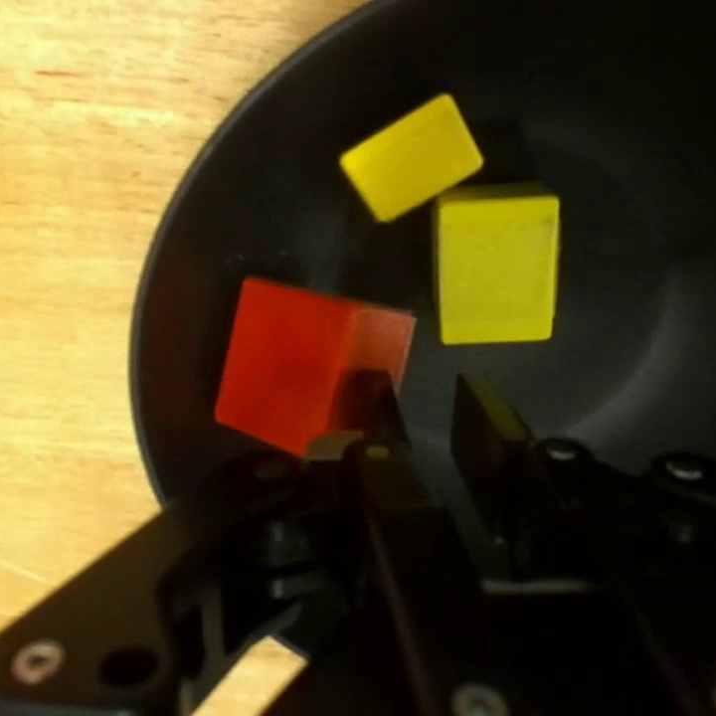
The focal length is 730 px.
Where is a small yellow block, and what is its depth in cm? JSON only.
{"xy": [417, 157], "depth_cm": 16.4}
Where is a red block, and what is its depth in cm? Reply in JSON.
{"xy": [311, 336], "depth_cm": 15.9}
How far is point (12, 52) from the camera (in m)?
0.186
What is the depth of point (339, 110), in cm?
16.2
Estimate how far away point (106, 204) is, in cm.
20.1
